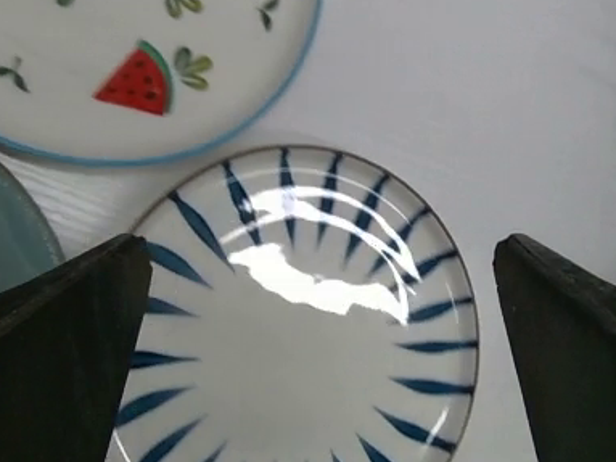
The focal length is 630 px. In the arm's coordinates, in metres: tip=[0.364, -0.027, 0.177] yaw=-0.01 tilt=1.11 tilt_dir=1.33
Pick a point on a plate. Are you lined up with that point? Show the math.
Plate: pixel (301, 387)
Going straight down, the gripper lands at: (189, 267)
Gap right in the picture ≈ 0.058 m
Gap up in the picture ≈ -0.057 m
Picture right, in the arm's axes = (cos(yaw), sin(yaw)) = (cos(-0.01), sin(-0.01)) = (1.000, -0.010)
Picture up, in the arm's axes = (-sin(yaw), cos(yaw)) = (0.010, 1.000)
Move = gap right × picture right + gap up × picture up = 0.058 × (1.000, -0.010) + (-0.057) × (0.010, 1.000) = (0.057, -0.058) m
Goal = tip + move = (0.364, -0.027) + (0.057, -0.058) = (0.421, -0.085) m
Distance to move = √(0.057² + (-0.058)²) = 0.081 m
Lined up (within 0.02 m)? 0.081 ≥ 0.02, so no
